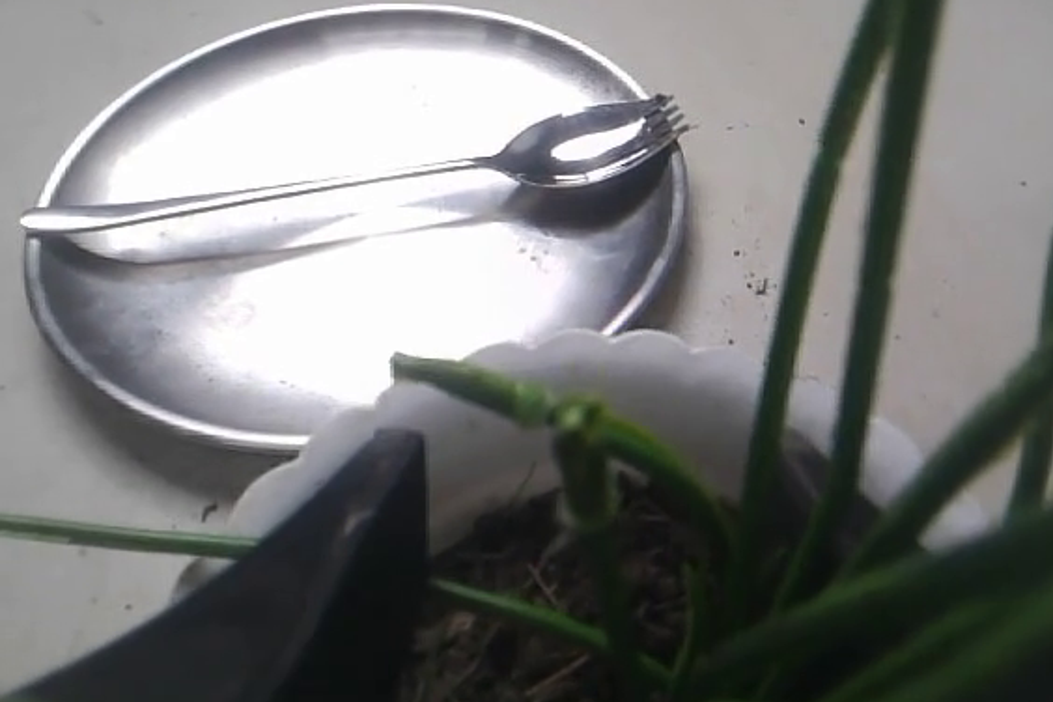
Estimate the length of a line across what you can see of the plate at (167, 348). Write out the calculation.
True size ≈ 22.0 cm
Edge pixels: (40, 326), (661, 95)
Apparent size = √((661 − 40)² + (326 − 95)²) = 663 px
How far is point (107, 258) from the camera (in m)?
0.295
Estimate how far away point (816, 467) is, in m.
0.105
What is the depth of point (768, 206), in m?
0.338
